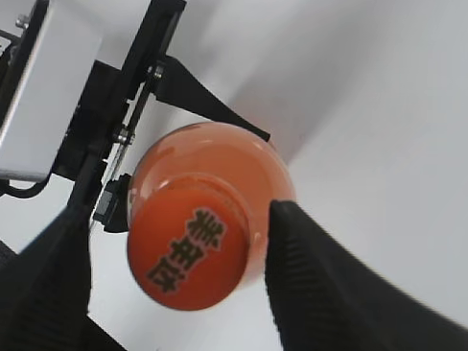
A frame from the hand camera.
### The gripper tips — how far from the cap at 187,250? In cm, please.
1.5 cm.

